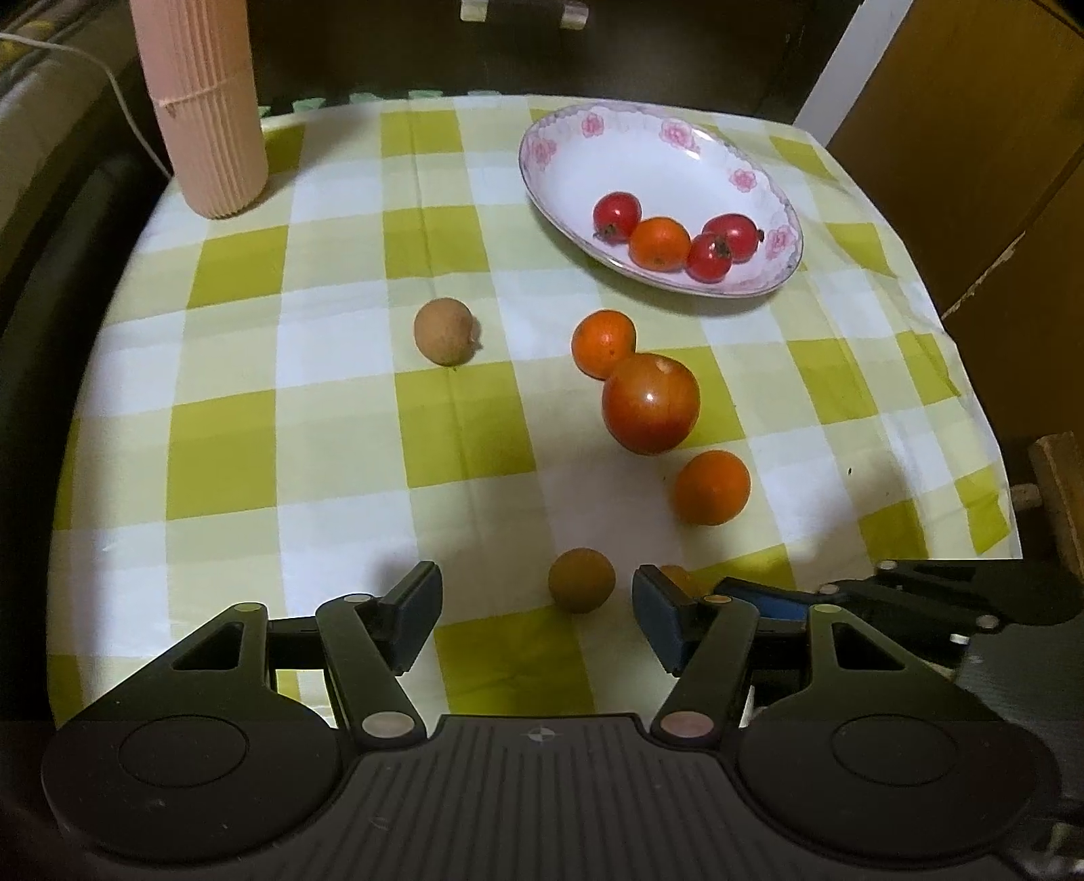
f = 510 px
the large red tomato_width - 0.04 m.
the white flowered plate vs the tall ribbed pink cup farther - The white flowered plate.
depth at the tan longan - 0.21 m.
the large red tomato distance to camera - 0.20 m.
